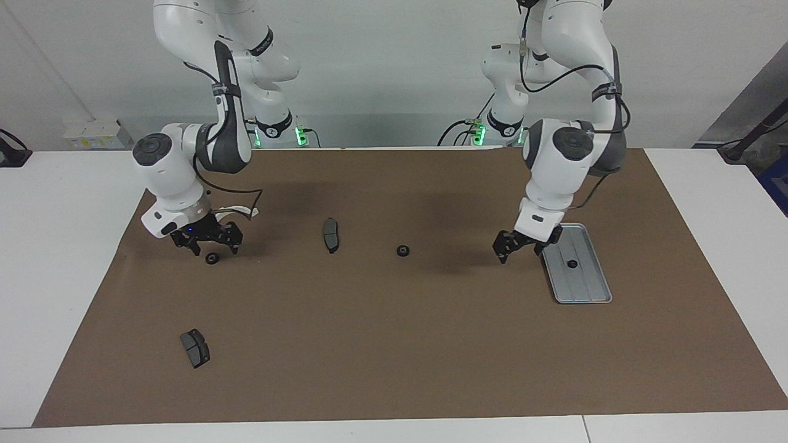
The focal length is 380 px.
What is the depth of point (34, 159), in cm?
118.2
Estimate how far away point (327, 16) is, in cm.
150.1
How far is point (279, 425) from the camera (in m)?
0.772
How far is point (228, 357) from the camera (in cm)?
84.4
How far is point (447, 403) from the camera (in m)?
0.799
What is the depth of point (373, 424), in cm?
77.5
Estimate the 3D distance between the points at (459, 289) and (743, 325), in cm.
69.0
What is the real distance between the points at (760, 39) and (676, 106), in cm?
38.6
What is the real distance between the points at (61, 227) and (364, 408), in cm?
96.1
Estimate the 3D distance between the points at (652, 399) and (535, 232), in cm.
48.1
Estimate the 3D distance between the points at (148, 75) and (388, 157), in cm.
124.4
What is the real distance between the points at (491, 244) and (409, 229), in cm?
23.1
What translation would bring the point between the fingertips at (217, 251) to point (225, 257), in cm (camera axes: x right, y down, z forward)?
-0.3, 1.9, 5.0
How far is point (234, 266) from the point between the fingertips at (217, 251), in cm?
6.2
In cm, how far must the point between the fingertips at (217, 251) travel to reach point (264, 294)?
16.0
